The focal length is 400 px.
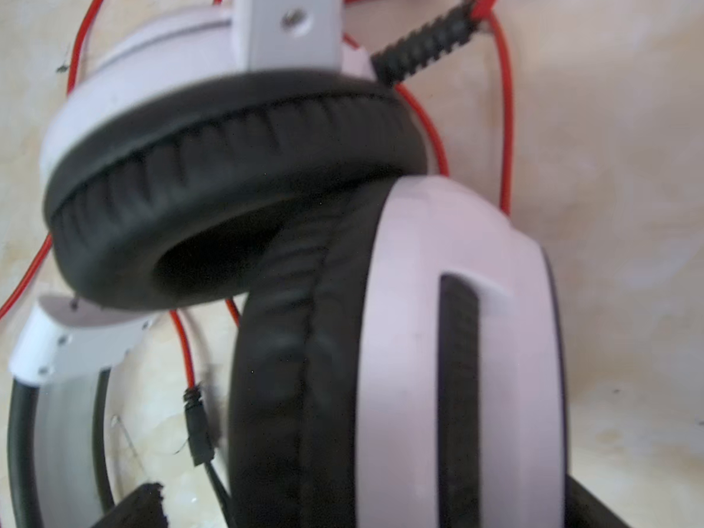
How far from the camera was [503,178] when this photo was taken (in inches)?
5.72

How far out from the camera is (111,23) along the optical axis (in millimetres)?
212

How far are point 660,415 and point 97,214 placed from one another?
165 millimetres

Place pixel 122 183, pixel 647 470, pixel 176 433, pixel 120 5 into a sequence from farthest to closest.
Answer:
pixel 120 5
pixel 176 433
pixel 647 470
pixel 122 183

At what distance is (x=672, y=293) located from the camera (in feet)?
0.418

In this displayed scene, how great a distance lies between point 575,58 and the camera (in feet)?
0.462

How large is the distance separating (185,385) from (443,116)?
0.158 m

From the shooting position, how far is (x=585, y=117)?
13.9 centimetres

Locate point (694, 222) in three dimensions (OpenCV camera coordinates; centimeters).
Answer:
(11.0, -1.2, 12.7)

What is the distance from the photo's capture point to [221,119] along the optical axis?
2.86 inches

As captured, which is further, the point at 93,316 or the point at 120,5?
the point at 120,5

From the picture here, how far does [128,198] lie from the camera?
0.074 meters

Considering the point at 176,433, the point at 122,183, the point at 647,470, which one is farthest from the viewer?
the point at 176,433

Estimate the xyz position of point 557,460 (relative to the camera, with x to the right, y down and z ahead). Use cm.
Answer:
(3.3, 3.0, 6.4)

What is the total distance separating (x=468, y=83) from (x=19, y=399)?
21.3cm

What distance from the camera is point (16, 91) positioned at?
233 millimetres

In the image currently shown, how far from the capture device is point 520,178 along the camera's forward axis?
144mm

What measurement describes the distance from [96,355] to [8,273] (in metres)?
0.129

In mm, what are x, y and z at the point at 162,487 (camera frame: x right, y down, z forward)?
(-88, 98, 184)

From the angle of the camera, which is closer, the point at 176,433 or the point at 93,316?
the point at 93,316

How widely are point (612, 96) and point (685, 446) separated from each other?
10.9 cm

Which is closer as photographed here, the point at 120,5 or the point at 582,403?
the point at 582,403

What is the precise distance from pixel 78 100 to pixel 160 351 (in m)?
0.135
